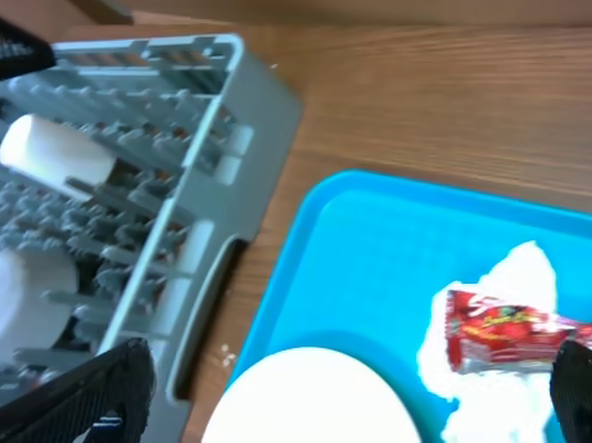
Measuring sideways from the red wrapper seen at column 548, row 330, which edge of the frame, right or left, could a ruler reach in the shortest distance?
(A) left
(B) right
(B)
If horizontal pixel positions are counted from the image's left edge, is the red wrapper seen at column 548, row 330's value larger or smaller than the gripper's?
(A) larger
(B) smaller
(A)
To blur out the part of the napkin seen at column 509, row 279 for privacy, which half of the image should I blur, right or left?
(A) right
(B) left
(A)
